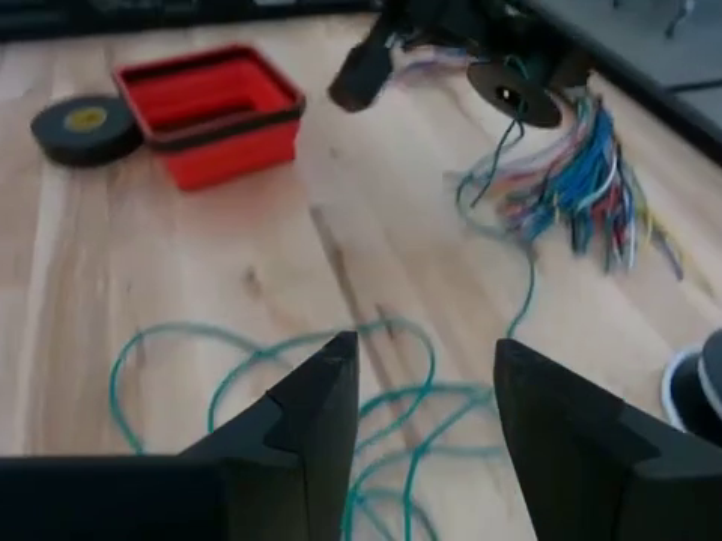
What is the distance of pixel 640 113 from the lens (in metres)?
0.469

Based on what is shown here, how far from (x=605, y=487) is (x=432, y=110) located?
0.433 meters

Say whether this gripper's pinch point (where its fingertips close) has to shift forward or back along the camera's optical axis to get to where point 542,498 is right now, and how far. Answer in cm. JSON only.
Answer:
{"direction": "back", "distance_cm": 3.0}

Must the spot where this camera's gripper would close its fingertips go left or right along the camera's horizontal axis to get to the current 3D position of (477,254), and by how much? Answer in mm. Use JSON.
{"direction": "right", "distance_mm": 64}

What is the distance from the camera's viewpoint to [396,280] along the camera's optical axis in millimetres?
312

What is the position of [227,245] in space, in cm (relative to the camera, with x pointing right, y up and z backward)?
(-8.8, 1.6, -32.8)

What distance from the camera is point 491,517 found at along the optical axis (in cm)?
21.8

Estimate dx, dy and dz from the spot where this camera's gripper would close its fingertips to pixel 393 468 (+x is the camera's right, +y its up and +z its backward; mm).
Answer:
(0, -76, -125)

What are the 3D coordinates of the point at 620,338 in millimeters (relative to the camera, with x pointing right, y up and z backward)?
(158, -42, -287)

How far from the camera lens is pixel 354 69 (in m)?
0.262

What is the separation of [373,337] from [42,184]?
27.3cm

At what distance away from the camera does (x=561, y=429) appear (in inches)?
2.83

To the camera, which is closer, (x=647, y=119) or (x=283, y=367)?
(x=283, y=367)

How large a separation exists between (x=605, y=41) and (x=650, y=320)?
265.2cm

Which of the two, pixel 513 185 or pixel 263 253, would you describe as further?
pixel 513 185

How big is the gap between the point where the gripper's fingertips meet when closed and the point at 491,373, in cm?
17.5

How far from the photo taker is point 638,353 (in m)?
0.280

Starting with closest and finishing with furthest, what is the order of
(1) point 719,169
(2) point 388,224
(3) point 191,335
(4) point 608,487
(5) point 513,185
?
(4) point 608,487 < (3) point 191,335 < (2) point 388,224 < (5) point 513,185 < (1) point 719,169

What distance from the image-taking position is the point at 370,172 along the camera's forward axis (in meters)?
0.387

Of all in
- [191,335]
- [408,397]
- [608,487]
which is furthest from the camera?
[191,335]

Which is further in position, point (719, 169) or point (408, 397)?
point (719, 169)

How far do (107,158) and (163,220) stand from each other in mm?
84

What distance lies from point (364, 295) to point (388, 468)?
0.107m

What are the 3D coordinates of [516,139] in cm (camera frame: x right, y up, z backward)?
(13.8, 11.7, -42.5)

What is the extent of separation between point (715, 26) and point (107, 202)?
3393 millimetres

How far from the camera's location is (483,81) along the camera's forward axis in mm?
299

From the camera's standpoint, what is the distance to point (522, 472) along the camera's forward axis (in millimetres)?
86
